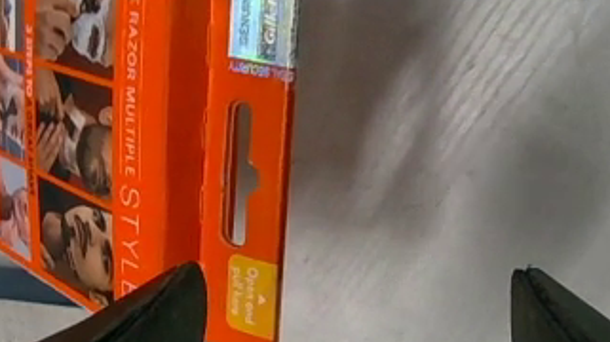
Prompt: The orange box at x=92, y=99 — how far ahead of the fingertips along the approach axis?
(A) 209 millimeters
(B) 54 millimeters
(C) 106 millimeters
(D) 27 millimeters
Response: B

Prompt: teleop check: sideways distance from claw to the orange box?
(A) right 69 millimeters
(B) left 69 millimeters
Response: B

